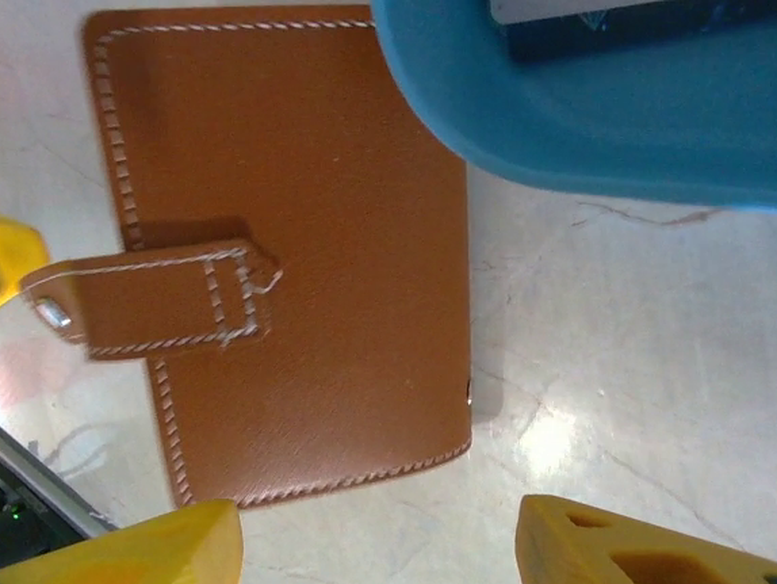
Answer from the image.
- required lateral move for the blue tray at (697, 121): Right
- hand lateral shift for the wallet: Left by 0.02 metres
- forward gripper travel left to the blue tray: 0.04 metres
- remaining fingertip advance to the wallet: 0.04 metres
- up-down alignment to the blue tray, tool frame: Up by 0.06 metres
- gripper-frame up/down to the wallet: Up by 0.03 metres
